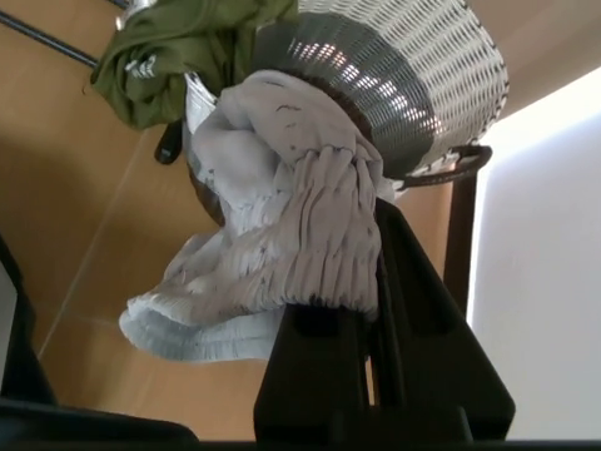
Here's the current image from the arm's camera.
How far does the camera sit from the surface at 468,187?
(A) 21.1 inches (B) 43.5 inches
B

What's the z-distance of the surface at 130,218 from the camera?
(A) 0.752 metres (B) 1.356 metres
A

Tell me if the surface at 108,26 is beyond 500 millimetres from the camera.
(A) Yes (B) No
A

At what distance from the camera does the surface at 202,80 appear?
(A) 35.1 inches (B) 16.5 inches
B

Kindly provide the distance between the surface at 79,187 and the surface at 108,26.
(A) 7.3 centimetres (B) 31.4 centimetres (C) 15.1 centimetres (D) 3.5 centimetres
B

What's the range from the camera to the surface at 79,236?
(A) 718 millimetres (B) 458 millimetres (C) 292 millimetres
A

